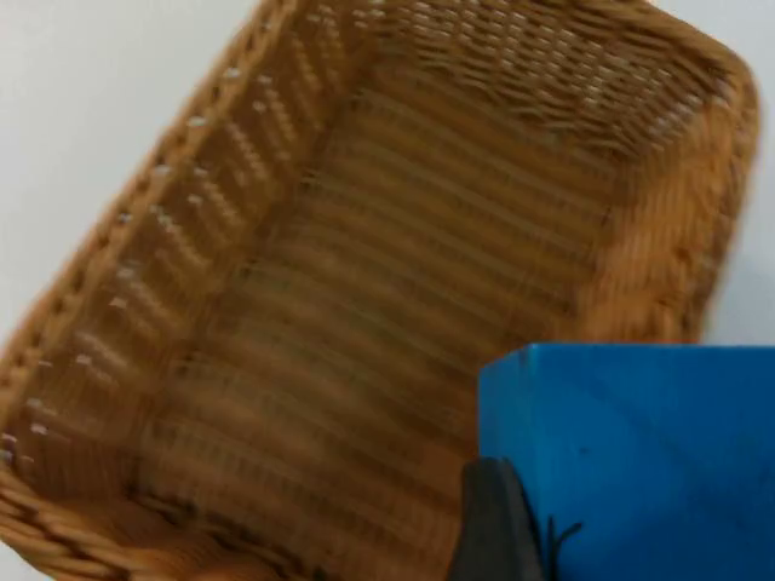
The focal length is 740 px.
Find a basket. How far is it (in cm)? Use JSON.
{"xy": [402, 190], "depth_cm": 32.4}
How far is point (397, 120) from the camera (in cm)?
33.8
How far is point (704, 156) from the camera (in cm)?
30.0
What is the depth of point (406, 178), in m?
0.327
